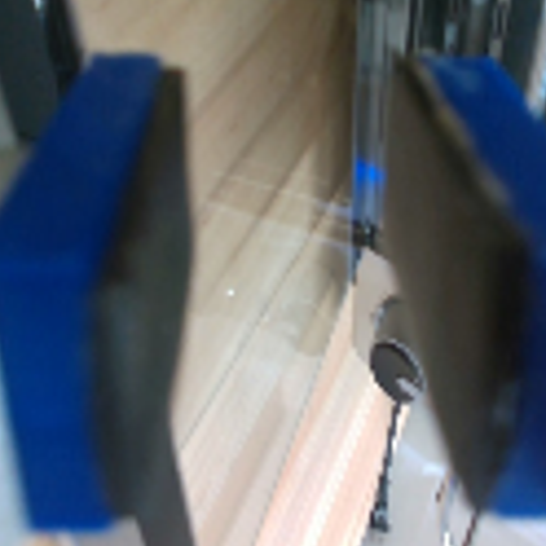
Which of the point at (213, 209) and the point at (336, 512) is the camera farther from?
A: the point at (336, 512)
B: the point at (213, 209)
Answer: A
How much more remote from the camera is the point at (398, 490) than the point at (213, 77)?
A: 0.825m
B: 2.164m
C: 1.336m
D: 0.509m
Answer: D
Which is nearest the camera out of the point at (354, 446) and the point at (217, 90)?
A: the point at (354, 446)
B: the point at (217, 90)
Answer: B
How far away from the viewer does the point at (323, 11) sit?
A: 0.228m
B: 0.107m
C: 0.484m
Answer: A
